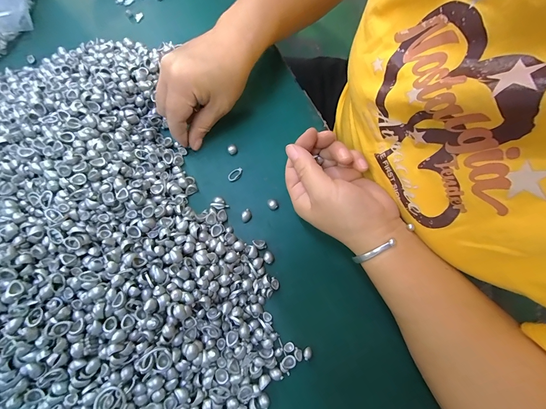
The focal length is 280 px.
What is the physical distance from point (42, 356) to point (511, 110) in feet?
1.15

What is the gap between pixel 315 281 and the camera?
264 mm

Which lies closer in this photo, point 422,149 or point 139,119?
point 422,149

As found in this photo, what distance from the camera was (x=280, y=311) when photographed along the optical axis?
0.26 m

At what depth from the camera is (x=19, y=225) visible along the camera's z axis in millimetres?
234

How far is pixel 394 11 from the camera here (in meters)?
0.20

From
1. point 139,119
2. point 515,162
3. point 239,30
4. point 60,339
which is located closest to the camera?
point 515,162

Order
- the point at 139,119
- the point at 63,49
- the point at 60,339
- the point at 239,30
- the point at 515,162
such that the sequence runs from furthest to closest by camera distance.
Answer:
the point at 63,49, the point at 139,119, the point at 239,30, the point at 60,339, the point at 515,162

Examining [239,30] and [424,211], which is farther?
[239,30]

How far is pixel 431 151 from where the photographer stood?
0.681 feet

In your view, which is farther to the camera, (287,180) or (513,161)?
(287,180)

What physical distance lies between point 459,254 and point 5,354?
1.142 feet

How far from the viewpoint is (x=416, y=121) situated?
20.7 centimetres

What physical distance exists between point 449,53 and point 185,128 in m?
0.23

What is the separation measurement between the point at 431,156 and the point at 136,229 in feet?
0.83

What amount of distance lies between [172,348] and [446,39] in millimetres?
304

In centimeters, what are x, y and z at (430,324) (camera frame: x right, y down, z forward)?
(11.3, 8.6, 19.8)

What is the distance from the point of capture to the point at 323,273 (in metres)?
0.27

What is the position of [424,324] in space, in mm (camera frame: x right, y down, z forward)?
(110, 87, 202)

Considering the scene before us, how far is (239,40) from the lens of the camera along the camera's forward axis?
0.831 feet

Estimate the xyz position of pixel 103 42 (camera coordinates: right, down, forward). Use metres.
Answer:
(-0.207, -0.199, 0.340)

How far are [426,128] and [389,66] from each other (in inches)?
2.30

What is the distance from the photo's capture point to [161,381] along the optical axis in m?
0.22
